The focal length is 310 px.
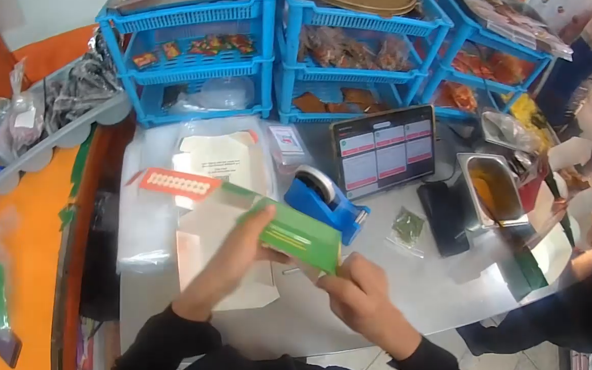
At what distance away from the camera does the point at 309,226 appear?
0.308 meters

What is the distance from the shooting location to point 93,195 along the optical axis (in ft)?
2.136

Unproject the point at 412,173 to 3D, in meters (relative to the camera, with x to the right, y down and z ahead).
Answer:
(0.253, -0.028, 0.652)

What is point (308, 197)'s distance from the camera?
55.8 centimetres

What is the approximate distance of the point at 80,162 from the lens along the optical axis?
0.618 meters

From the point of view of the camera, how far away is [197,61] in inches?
23.89

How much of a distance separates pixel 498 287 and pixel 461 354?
3.006 feet

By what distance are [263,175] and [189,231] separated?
0.168 meters

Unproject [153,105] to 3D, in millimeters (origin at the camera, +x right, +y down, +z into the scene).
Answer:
(-345, -202, 696)

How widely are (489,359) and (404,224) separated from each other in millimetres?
1206

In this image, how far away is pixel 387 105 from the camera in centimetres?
76.3

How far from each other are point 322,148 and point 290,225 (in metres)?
0.373

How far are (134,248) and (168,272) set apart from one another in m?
0.080

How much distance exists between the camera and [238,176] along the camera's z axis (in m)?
0.561

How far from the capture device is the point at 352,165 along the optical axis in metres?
0.603

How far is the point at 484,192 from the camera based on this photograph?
655 millimetres

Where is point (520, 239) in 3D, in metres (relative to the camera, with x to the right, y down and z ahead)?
(0.551, 0.114, 0.612)

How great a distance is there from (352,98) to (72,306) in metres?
0.820
